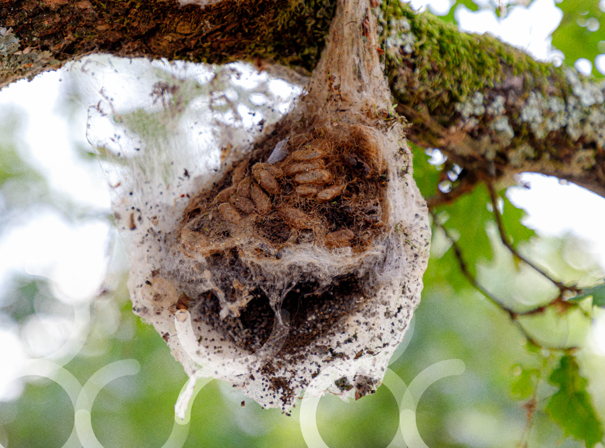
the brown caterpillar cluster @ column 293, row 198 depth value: 24.4 centimeters
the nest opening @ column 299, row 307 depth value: 25.1 centimeters
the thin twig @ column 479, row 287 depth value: 33.2 centimeters
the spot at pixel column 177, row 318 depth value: 25.6 centimeters
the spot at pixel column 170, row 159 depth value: 26.9 centimeters
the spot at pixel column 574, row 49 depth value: 35.7 centimeters
